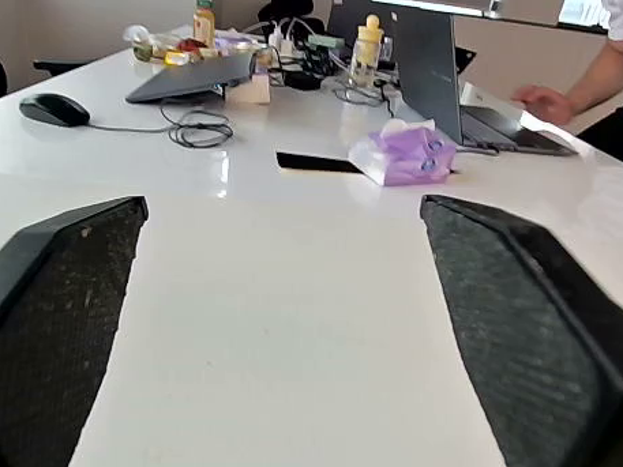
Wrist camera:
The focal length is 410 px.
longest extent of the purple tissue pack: 152 millimetres
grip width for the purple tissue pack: 94 millimetres
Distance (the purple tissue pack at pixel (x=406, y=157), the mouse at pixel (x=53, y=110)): 526 millimetres
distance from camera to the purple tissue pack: 574 millimetres
